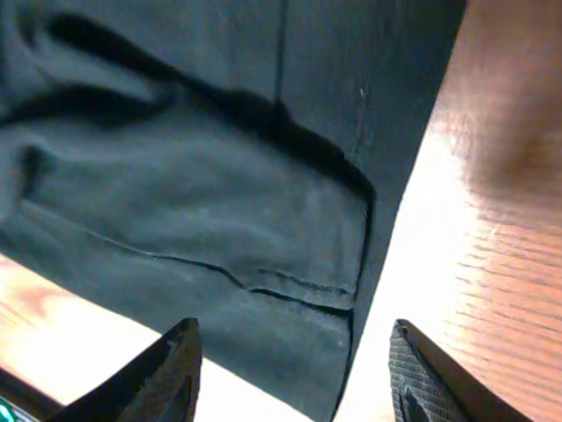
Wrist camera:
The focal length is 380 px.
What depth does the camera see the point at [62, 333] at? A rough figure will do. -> 306 millimetres
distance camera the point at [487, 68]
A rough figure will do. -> 93 millimetres
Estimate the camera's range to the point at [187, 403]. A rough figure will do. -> 85 millimetres
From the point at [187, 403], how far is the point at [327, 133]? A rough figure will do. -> 85 millimetres
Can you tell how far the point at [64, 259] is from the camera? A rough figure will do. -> 234 millimetres
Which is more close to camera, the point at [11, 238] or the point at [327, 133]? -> the point at [327, 133]
